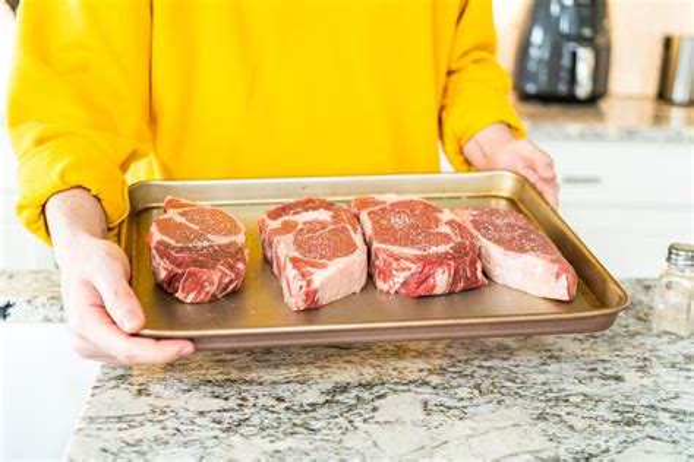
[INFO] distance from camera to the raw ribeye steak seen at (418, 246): 1.2 metres
